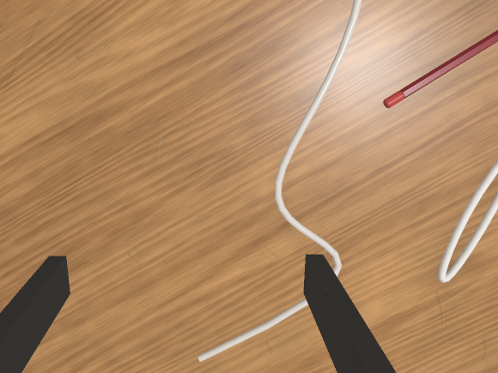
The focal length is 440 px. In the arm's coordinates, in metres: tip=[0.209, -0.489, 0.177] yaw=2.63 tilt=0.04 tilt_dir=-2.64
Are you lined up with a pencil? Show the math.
Pencil: pixel (469, 52)
Spot straight below the gripper: (192, 181)
Gap right in the image ≈ 0.205 m
Gap up in the image ≈ 0.094 m
Image right, in the arm's axes = (cos(yaw), sin(yaw)) = (cos(2.63), sin(2.63)) = (-0.872, 0.490)
Image up, in the arm's axes = (-sin(yaw), cos(yaw)) = (-0.490, -0.872)
Move = gap right × image right + gap up × image up = 0.205 × (-0.872, 0.490) + 0.094 × (-0.490, -0.872) = (-0.225, 0.018) m
New position = tip + move = (0.209, -0.489) + (-0.225, 0.018) = (-0.016, -0.471) m
Length of the move = √((-0.225)² + 0.018²) = 0.226 m
Lined up (within 0.02 m)? 0.226 ≥ 0.02, so no
